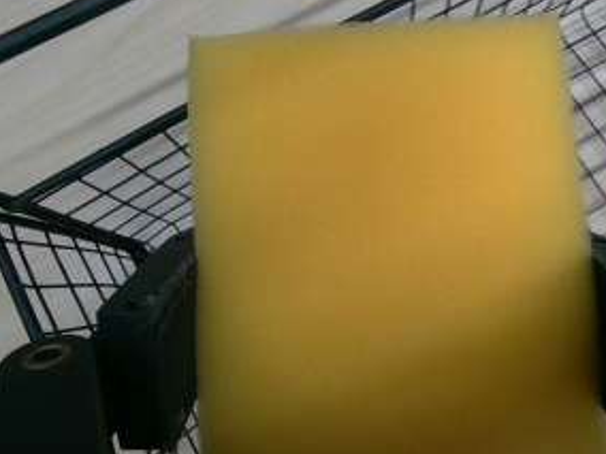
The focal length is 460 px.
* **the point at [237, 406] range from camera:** 0.08 m
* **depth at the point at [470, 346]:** 0.08 m
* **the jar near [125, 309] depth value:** Not in frame
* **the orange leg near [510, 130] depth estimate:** Not in this picture
